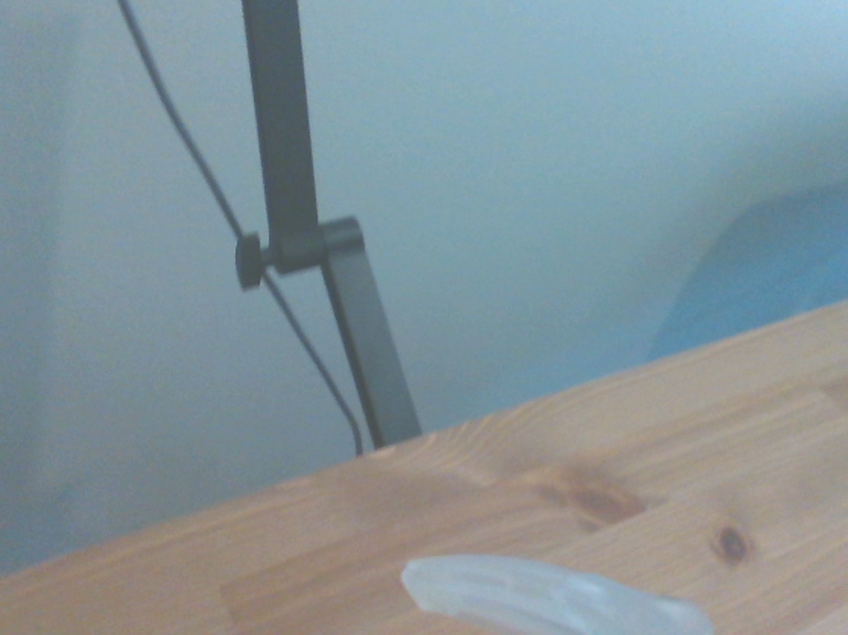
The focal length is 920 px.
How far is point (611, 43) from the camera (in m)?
0.743
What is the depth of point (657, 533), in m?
0.424
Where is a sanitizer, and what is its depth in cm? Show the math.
Position in the image: (553, 603)
Opposite edges: (406, 586), (700, 611)
Size in pixels = √((700 - 406)² + (611 - 586)²) = 295 px
Actual size ≈ 12.5 cm
Depth = focal length × actual size / size in pixels = 920 × 12.5 / 295 = 39.0 cm
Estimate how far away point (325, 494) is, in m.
0.421
